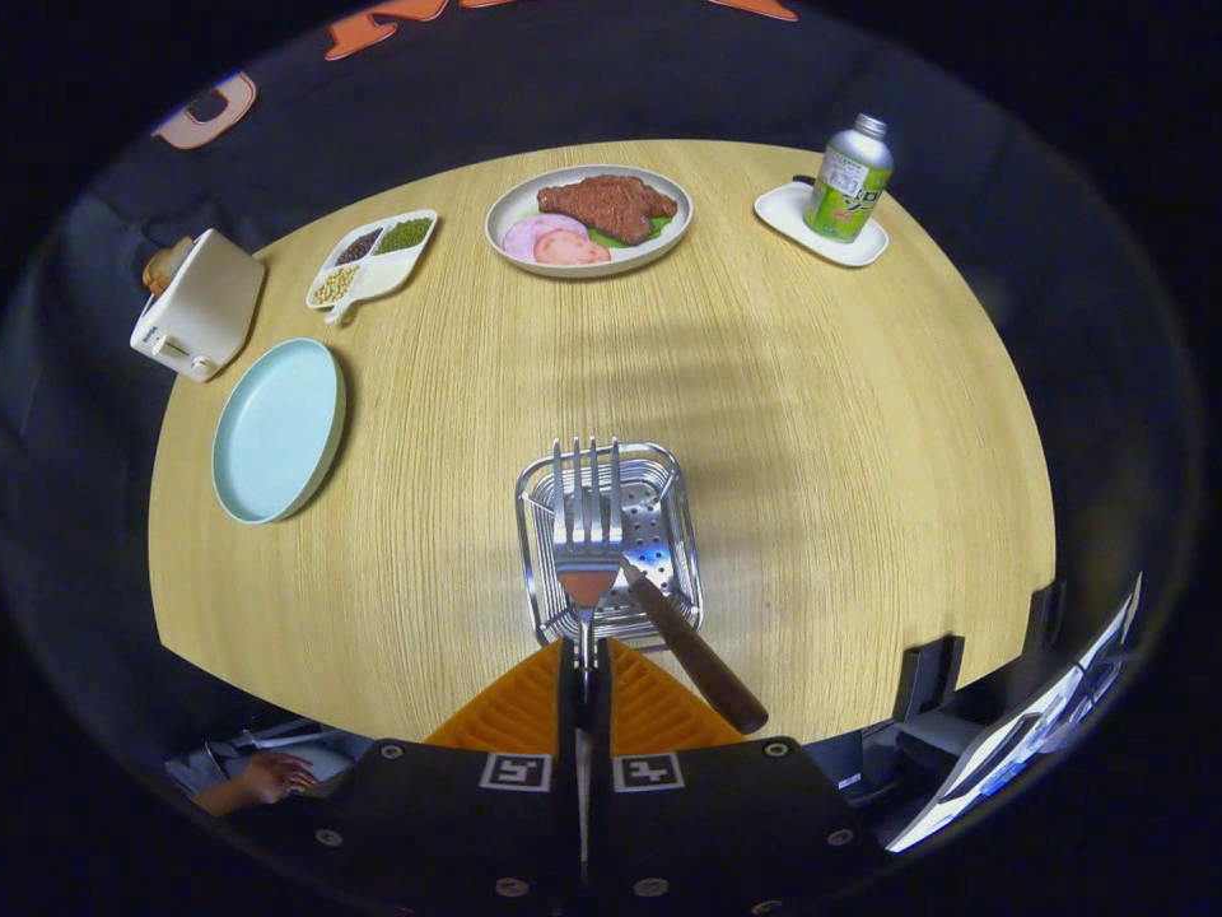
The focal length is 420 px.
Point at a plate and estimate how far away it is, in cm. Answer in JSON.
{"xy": [280, 422], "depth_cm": 33.8}
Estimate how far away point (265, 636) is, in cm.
29.7
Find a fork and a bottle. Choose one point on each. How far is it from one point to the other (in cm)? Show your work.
Fork: at (586, 549), depth ≈ 15.8 cm
Bottle: at (835, 205), depth ≈ 25.7 cm
Gap across the image ≈ 39.7 cm
Depth gap = 25.7 - 15.8 = 9.9 cm
Total distance = √(gap across the image² + depth gap²) = √(39.7² + 9.9²) = 40.9 cm
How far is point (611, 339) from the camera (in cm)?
30.9
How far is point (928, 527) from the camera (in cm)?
23.4
